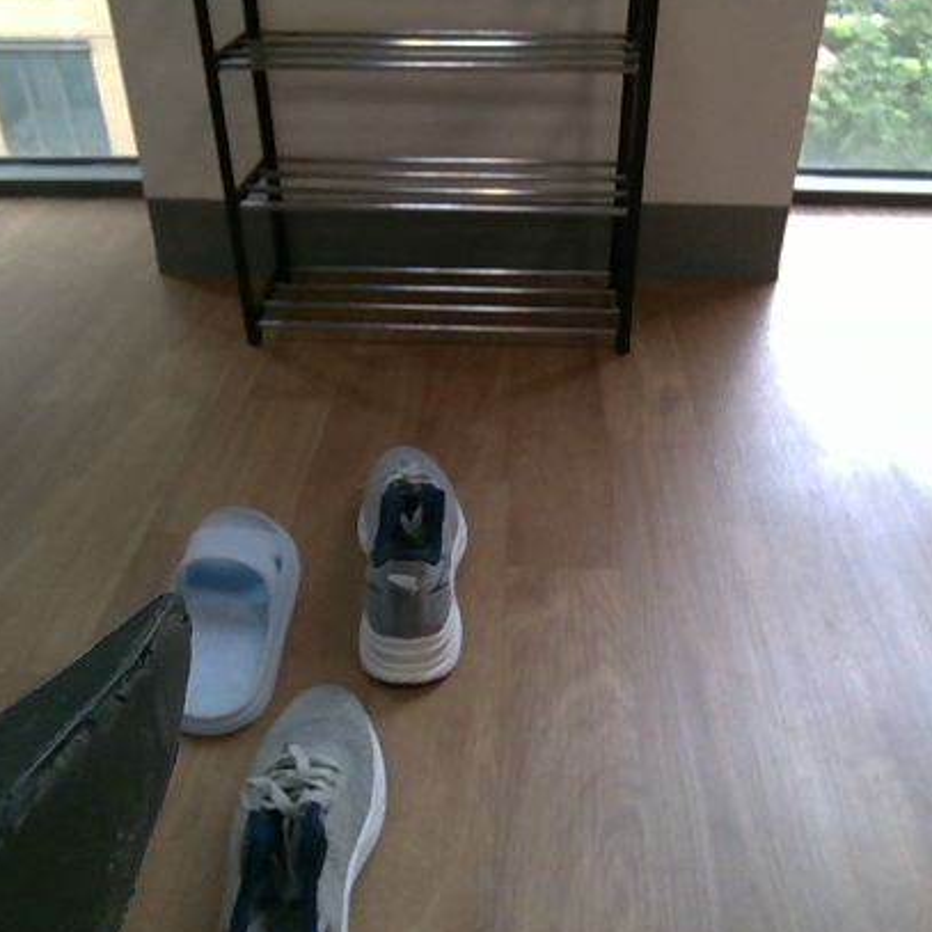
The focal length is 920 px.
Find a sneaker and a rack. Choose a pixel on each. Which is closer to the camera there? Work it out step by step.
Sneaker: at (314, 795), depth ~ 55.7 cm
Rack: at (582, 303), depth ~ 134.1 cm
Comparison: 55.7 < 134.1
Closer: sneaker
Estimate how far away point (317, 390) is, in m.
1.108
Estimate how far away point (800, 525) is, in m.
0.909
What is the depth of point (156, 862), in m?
0.617
